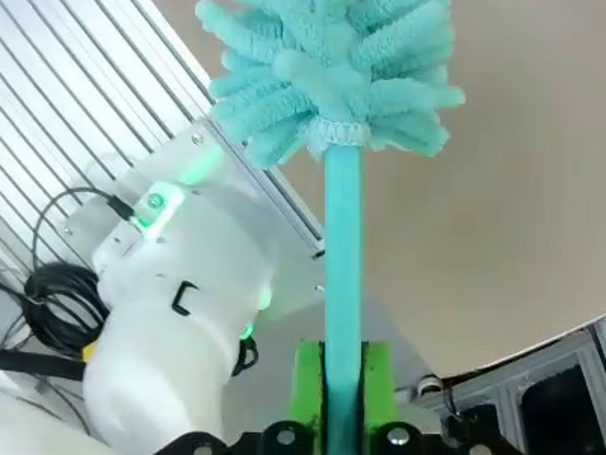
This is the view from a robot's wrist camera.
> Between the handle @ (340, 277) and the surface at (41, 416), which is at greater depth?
the surface at (41, 416)
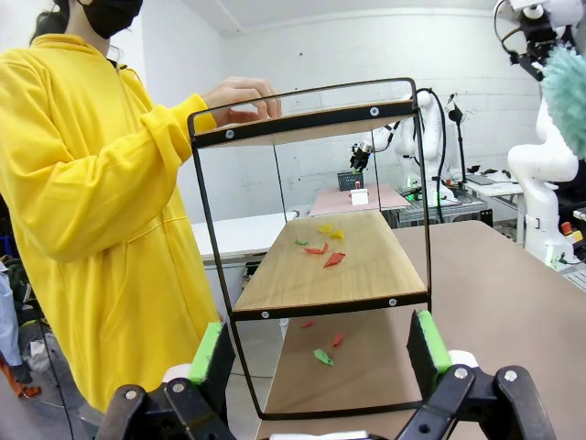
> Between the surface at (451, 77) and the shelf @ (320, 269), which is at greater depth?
the surface at (451, 77)
